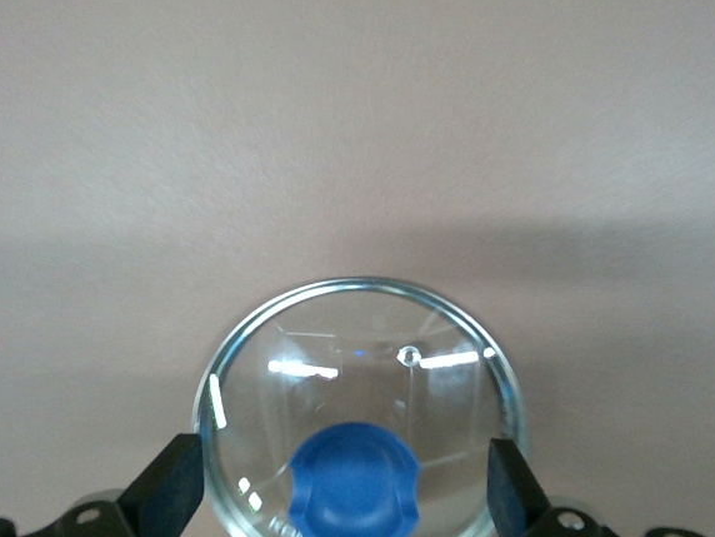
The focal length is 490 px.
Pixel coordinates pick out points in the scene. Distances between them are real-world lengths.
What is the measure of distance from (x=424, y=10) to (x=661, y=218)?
159 mm

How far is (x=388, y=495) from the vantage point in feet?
0.66

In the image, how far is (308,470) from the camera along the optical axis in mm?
206

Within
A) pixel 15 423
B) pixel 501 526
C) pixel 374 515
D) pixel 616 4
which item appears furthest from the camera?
pixel 15 423

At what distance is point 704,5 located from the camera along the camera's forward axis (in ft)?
0.76

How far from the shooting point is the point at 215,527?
0.27 meters

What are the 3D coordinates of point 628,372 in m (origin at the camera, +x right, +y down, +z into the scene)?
(0.144, 0.055, 0.250)

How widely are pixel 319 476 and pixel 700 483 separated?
214 mm

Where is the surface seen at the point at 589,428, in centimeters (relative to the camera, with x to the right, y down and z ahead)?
(12.5, 8.7, 25.4)

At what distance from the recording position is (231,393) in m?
0.26

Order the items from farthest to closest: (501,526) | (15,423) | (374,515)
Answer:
(15,423) > (374,515) > (501,526)

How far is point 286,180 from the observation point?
0.808 feet

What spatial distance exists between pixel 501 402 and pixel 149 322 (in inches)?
7.49

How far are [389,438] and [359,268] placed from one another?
86mm

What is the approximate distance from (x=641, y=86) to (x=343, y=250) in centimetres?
17.0

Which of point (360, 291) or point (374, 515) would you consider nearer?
point (374, 515)

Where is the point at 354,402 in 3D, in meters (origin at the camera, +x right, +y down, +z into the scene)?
(-0.002, 0.071, 0.256)

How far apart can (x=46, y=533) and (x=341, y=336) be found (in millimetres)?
160

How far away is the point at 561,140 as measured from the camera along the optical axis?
0.24 metres

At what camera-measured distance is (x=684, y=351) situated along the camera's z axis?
24.8 cm

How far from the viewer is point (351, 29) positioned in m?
0.24

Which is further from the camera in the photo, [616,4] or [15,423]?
[15,423]

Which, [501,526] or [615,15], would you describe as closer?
[501,526]
